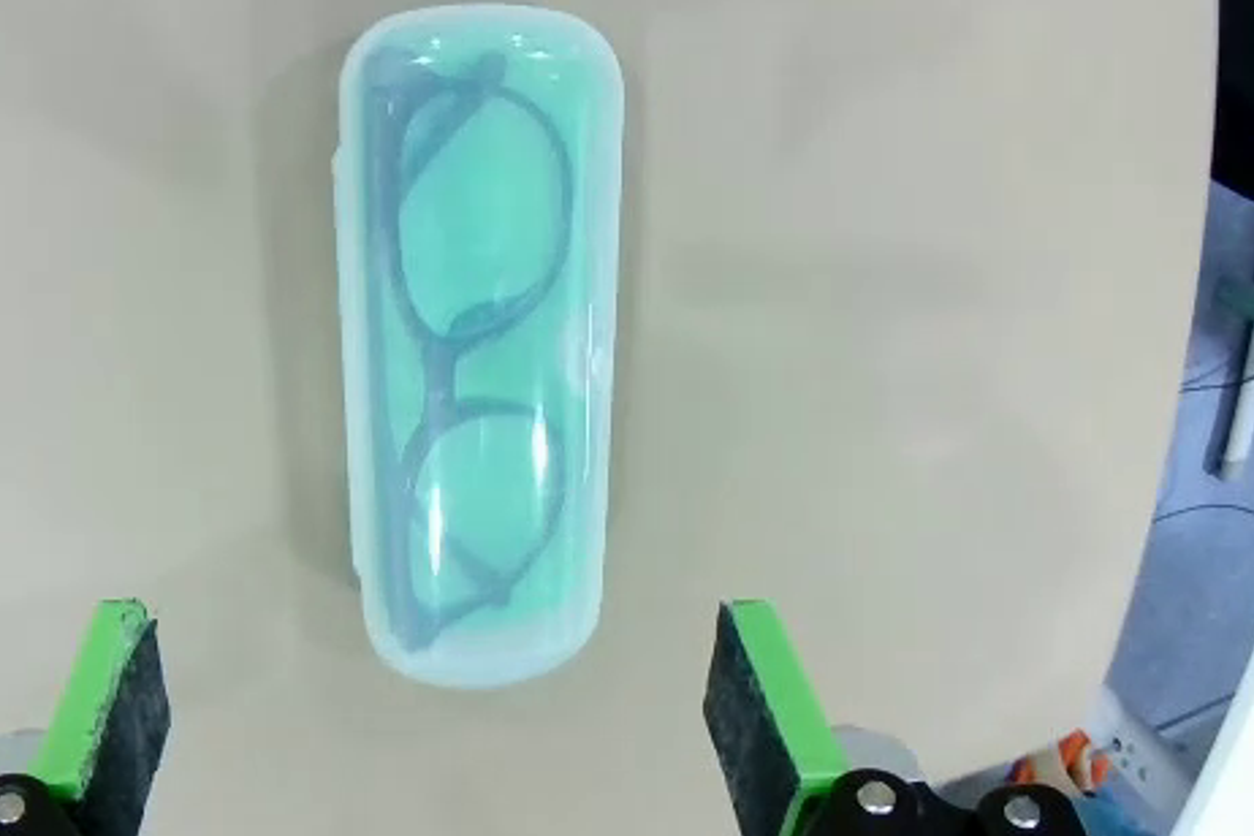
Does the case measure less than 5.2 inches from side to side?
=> yes
